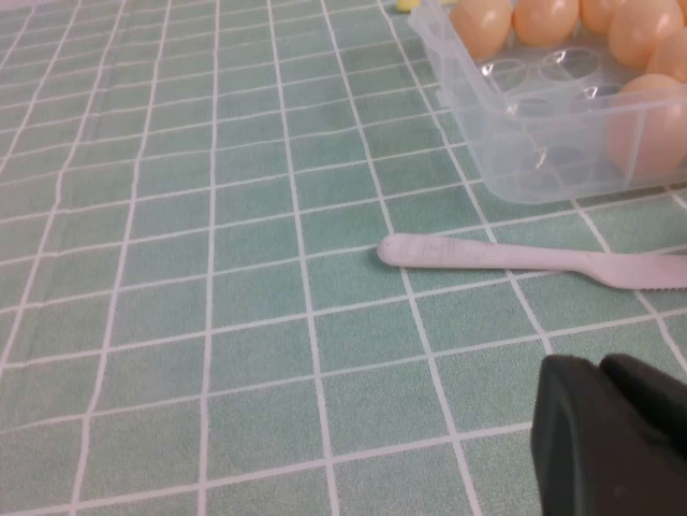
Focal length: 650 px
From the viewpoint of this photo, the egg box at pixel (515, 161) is 12 in away.
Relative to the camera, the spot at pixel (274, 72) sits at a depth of 20 in.
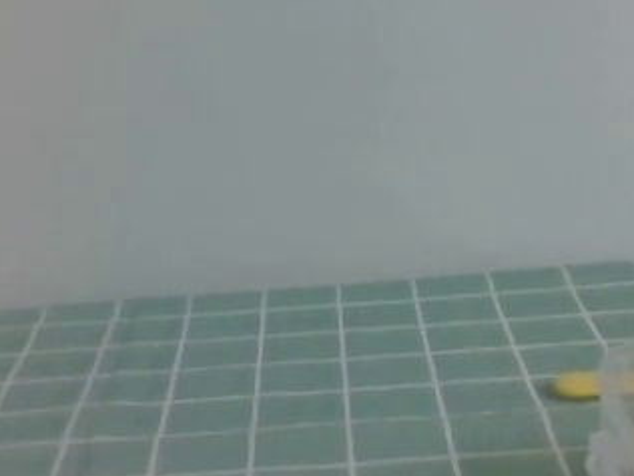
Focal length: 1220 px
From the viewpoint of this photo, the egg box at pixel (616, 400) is 19 in away.
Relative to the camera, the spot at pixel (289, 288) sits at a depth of 31 in.
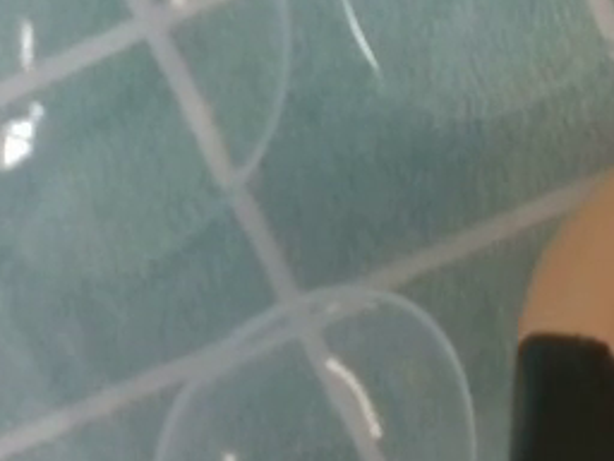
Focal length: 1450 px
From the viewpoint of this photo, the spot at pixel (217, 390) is 7 in away.
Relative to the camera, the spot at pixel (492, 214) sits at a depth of 7 in.
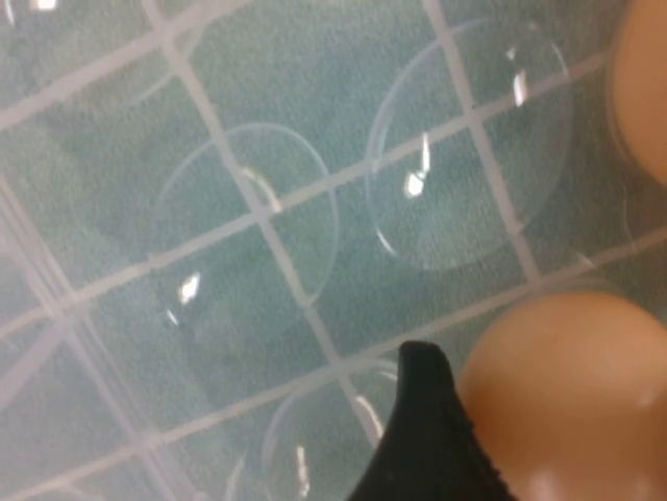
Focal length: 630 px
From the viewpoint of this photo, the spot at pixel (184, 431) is 6 in away.
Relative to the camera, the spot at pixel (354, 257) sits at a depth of 6 in.
